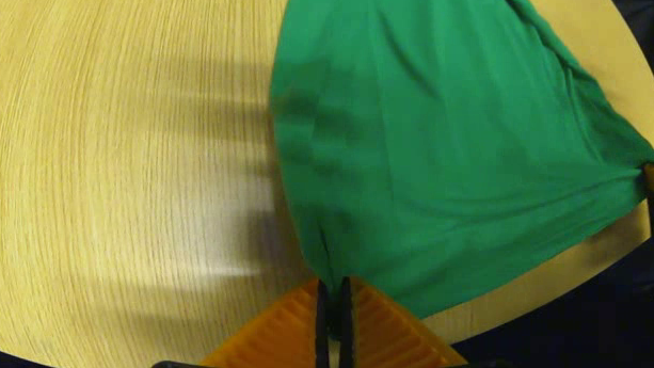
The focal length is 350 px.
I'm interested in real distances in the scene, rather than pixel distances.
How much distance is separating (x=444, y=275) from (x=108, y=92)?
23.4cm

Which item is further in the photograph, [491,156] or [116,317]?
[491,156]

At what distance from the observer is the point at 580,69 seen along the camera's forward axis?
25.5cm

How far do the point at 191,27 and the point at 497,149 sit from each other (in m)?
0.230

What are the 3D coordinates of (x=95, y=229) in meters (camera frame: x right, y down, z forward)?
(-0.123, 0.032, 0.152)

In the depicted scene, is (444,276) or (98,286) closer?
(98,286)

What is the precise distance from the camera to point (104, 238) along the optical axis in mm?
152

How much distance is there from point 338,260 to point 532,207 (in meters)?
0.145

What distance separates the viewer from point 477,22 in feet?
0.799

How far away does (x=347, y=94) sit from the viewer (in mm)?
202

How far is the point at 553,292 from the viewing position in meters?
0.222

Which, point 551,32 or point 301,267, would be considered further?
point 551,32

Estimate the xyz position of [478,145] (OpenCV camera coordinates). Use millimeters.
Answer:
(104, -28, 216)

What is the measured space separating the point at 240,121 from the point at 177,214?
0.068 m

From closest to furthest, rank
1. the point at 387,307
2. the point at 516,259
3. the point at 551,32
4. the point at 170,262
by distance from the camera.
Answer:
the point at 387,307
the point at 170,262
the point at 516,259
the point at 551,32

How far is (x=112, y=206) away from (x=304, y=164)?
109mm

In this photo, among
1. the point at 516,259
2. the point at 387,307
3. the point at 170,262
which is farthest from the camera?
the point at 516,259

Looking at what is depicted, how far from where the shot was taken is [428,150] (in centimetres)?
20.6

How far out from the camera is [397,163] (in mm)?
199

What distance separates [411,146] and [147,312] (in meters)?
0.187

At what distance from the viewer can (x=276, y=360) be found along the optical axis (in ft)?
0.300

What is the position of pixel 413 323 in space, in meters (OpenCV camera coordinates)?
(0.030, 0.058, 0.112)

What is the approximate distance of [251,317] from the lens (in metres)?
0.165
